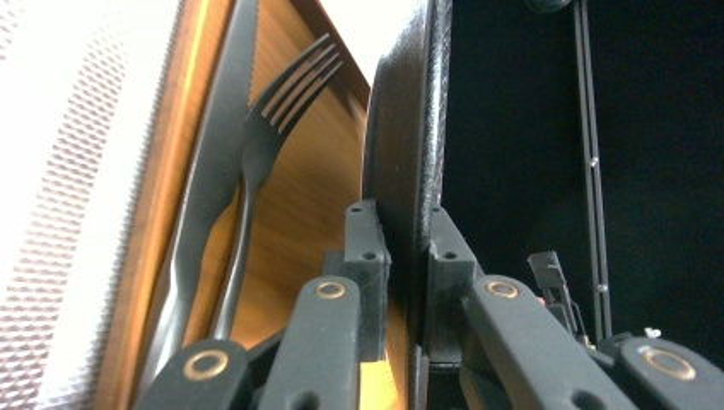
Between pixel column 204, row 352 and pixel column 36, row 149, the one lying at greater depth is pixel column 36, row 149.
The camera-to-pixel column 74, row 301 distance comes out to 8.2 centimetres.
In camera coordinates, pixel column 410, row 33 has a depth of 9.1 centimetres.
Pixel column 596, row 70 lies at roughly 113.3 centimetres from the camera.
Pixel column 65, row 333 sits 8.0 centimetres from the camera.
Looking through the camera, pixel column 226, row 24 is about 12.9 centimetres away.
